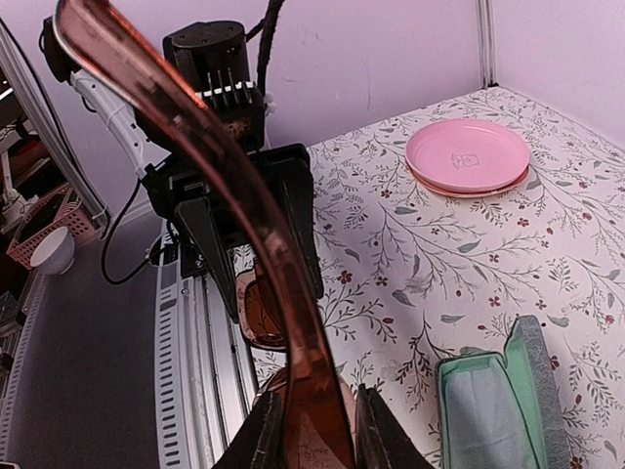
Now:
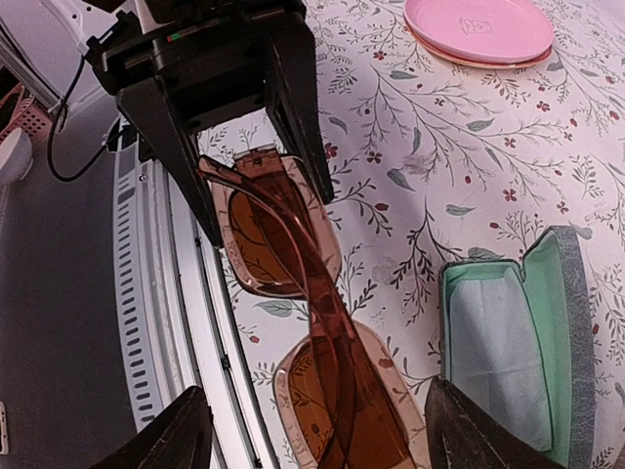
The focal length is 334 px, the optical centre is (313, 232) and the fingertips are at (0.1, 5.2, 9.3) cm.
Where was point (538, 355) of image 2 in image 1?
[522, 422]
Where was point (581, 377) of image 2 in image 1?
[550, 426]
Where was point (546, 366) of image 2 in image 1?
[530, 431]
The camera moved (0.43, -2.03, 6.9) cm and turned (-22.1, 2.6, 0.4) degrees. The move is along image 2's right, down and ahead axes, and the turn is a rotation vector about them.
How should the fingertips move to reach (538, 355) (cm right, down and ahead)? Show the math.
Same point in image 1: (522, 422)
Lens distortion: too large to triangulate
Depth ≈ 18.0 cm
Right of the camera ≈ 15.2 cm
Down from the camera ≈ 8.3 cm
Offset = (right, down, depth) - fingertips = (15.2, 8.3, 18.0) - (0.1, 5.2, 9.3) = (15.1, 3.1, 8.7) cm
Would the fingertips close on that exact spot? no
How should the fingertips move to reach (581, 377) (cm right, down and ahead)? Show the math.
Same point in image 1: (550, 426)
Lens distortion: too large to triangulate
Depth ≈ 12.5 cm
Right of the camera ≈ 14.2 cm
Down from the camera ≈ 7.7 cm
Offset = (right, down, depth) - fingertips = (14.2, 7.7, 12.5) - (0.1, 5.2, 9.3) = (14.1, 2.5, 3.2) cm
Would the fingertips close on that exact spot? no
